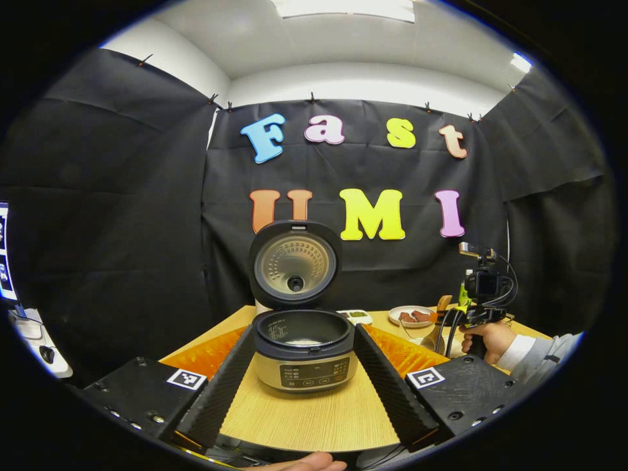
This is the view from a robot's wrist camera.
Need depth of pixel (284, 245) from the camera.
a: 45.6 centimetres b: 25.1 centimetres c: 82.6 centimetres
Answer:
a
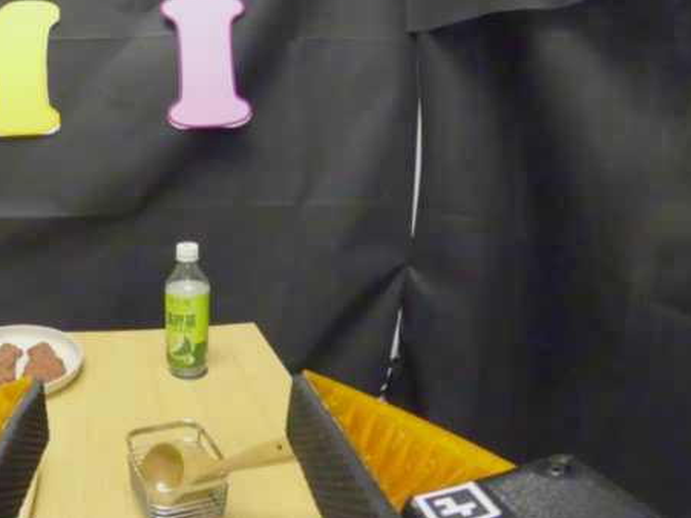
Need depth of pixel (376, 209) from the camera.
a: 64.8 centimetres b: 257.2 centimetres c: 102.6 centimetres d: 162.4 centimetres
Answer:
c
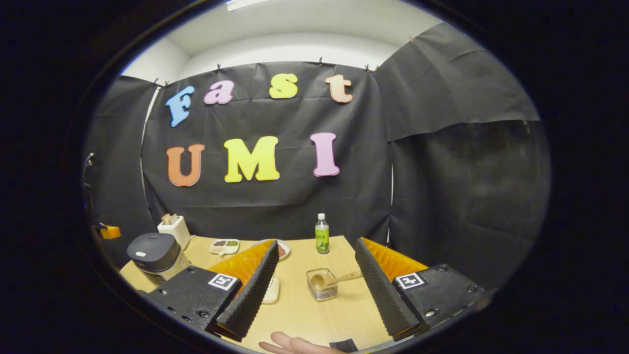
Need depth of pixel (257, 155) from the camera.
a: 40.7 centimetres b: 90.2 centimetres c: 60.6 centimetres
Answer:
b
